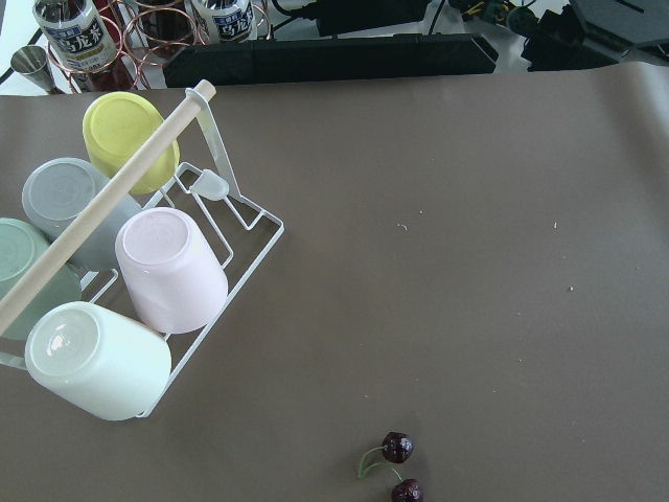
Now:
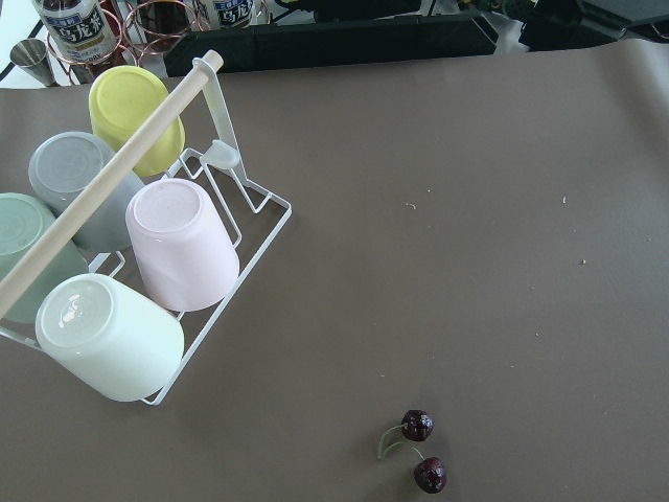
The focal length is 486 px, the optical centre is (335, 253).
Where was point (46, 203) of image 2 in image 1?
[39, 229]
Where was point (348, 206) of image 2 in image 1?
[340, 225]
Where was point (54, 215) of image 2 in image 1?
[47, 241]
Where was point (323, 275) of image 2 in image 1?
[312, 294]
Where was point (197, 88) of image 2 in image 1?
[189, 117]
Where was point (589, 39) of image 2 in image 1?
[590, 60]
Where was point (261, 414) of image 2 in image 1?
[246, 430]
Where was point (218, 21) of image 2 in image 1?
[218, 34]
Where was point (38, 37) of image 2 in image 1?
[38, 43]
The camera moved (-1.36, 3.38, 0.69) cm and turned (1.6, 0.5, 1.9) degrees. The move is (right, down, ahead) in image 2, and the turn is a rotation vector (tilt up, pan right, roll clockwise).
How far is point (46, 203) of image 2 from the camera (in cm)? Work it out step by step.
In image 1: (39, 229)
Lens distortion: small
With the camera's turn undone = (39, 229) rotated by (-1.6, -0.5, -1.9) degrees = (33, 252)
Disparity in y = 252 - 203 = 49 px
Pixels from centre = 252 - 253 = -1 px
Depth = (focal length * move down - pixels from centre * move ahead) / disparity = (486 * 3.38 - (-1) * 0.69) / 49 = (1642.68 - (-0.69)) / 49 = 1643.37 / 49 = 33.5 cm
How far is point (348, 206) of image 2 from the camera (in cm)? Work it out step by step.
In image 1: (340, 225)
Lens distortion: small
With the camera's turn undone = (340, 225) rotated by (-1.6, -0.5, -1.9) degrees = (335, 239)
Disparity in y = 239 - 206 = 33 px
Pixels from centre = 239 - 253 = -14 px
Depth = (focal length * move down - pixels from centre * move ahead) / disparity = (486 * 3.38 - (-14) * 0.69) / 33 = (1642.68 - (-9.66)) / 33 = 1652.34 / 33 = 50.1 cm
